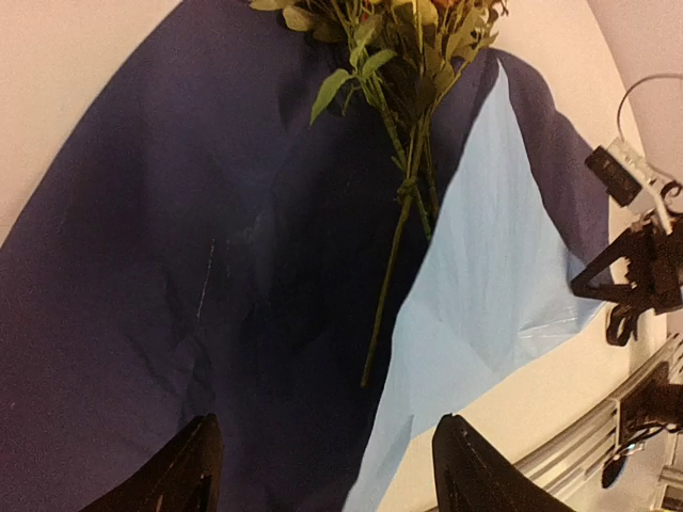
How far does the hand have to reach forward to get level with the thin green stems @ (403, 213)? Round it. Approx. 20 cm
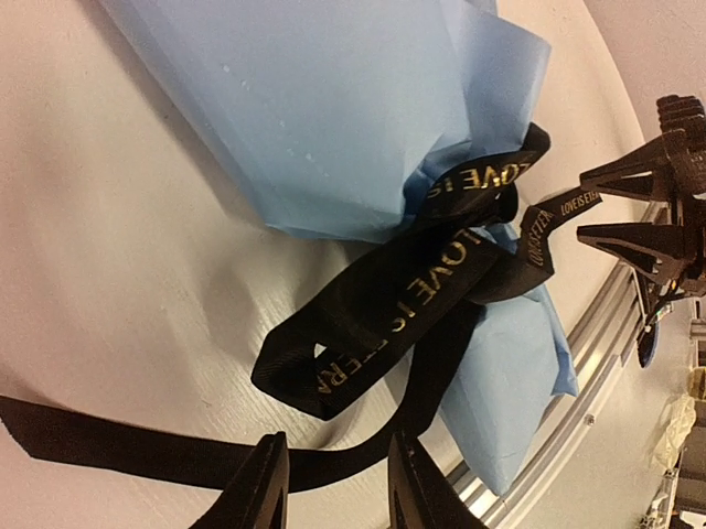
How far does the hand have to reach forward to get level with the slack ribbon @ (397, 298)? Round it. Approx. 5 cm
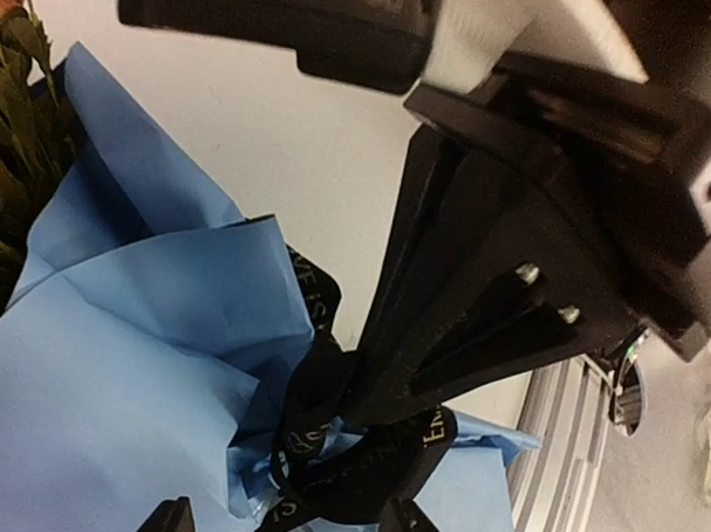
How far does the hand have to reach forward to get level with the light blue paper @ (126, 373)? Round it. Approx. 5 cm
